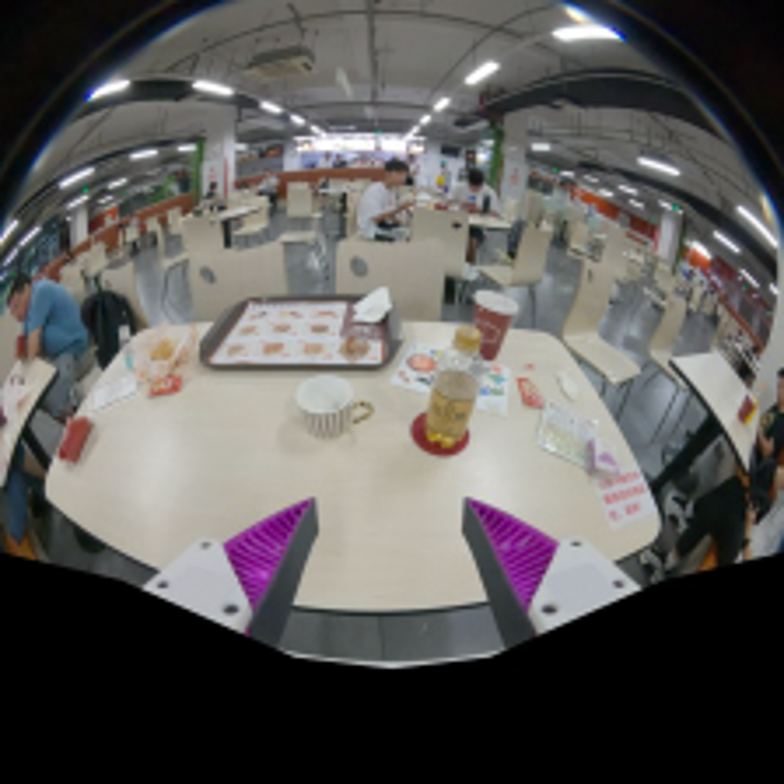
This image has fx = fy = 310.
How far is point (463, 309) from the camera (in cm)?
253.3
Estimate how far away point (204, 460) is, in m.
0.378
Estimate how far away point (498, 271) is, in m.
2.007
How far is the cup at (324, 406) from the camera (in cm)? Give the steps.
Actual size ≈ 7.5 cm
Opposite edges: (305, 416), (352, 393)
Size in pixels = √((352 - 305)² + (416 - 393)²) = 52 px
Distance from the camera = focal length · actual size / size in pixels = 310 · 7.5 / 52 = 44.7 cm
